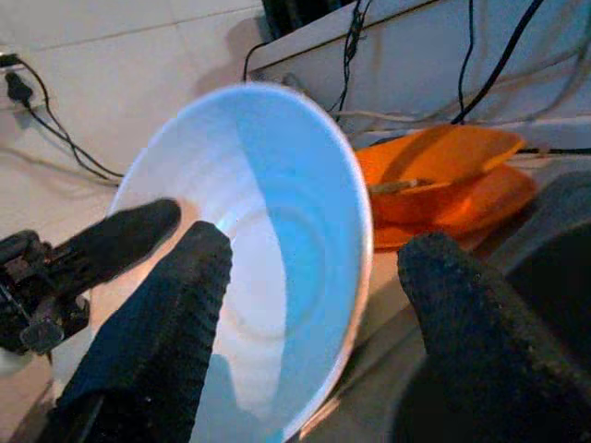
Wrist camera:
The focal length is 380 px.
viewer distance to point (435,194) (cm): 30.6
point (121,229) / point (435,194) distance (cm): 23.9
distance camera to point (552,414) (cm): 5.5
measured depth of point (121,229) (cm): 21.1
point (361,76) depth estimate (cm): 57.8
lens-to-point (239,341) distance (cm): 20.0
